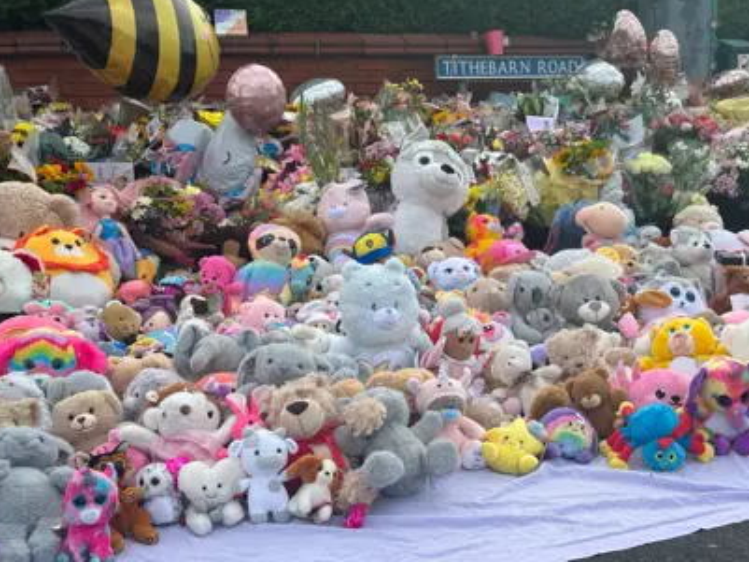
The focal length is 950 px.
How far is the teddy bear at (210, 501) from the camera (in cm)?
299.0
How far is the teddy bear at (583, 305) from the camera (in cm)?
413.7
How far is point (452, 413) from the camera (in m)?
3.36
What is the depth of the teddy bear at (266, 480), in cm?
299.0
